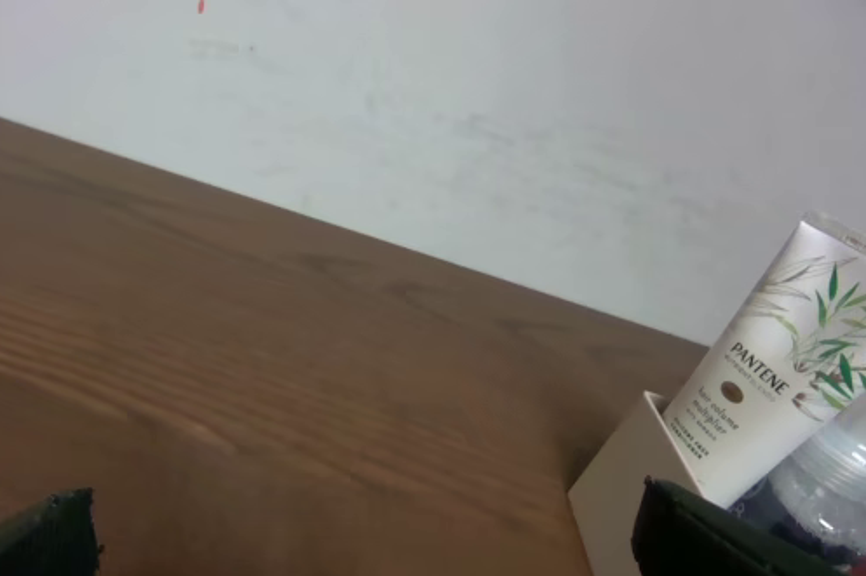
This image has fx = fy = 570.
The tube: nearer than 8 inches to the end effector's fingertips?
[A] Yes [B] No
B

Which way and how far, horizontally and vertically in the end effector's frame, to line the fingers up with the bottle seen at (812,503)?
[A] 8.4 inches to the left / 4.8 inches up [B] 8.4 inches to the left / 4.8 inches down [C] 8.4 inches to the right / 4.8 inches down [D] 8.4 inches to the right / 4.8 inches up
C

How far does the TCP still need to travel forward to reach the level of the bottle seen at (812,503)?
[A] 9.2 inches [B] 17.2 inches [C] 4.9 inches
C

